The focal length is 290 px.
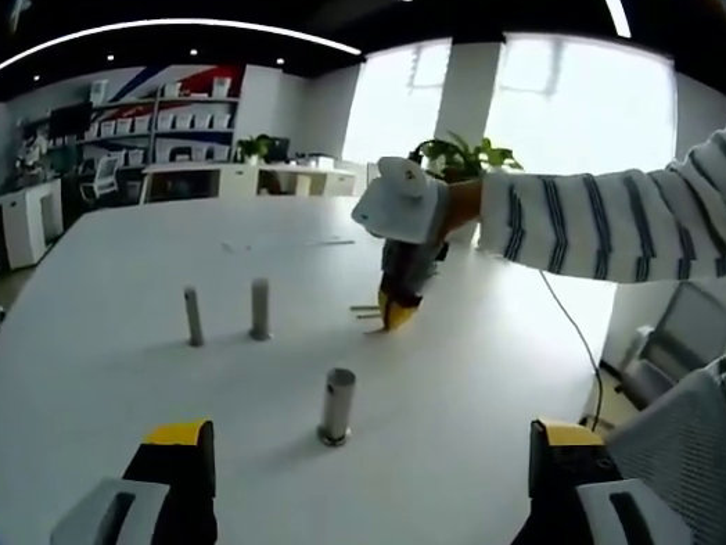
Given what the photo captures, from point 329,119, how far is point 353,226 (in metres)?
4.392

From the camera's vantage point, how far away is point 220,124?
411.6 centimetres

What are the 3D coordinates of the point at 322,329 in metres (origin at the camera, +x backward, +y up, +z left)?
(-0.342, -0.067, 0.048)

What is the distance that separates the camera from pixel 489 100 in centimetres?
228.0

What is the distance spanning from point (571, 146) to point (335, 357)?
2554 mm

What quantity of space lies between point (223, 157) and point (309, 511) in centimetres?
529.8

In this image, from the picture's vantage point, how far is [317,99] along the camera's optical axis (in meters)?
4.642

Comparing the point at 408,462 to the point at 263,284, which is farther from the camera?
the point at 263,284

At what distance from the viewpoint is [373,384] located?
0.882 ft

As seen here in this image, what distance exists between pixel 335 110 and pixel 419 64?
68.76 inches

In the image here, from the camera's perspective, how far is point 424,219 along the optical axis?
26.2 centimetres

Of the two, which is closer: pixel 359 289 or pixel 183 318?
pixel 183 318

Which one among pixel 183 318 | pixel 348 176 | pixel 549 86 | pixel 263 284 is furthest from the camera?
pixel 348 176

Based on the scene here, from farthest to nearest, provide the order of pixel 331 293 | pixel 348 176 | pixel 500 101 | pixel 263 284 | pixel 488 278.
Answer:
1. pixel 348 176
2. pixel 500 101
3. pixel 488 278
4. pixel 331 293
5. pixel 263 284

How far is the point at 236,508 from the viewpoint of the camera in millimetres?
130

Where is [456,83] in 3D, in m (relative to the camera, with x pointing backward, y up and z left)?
(-2.531, 2.004, -0.963)

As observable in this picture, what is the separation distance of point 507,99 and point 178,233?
9.278ft

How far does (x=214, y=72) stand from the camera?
12.246 ft

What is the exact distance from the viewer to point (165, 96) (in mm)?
3338

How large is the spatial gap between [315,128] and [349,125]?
999mm

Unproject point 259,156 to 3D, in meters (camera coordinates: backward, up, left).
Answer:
(-3.055, 1.351, 1.175)

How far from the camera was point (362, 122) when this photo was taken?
3878 millimetres

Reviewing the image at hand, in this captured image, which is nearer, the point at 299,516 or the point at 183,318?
the point at 299,516
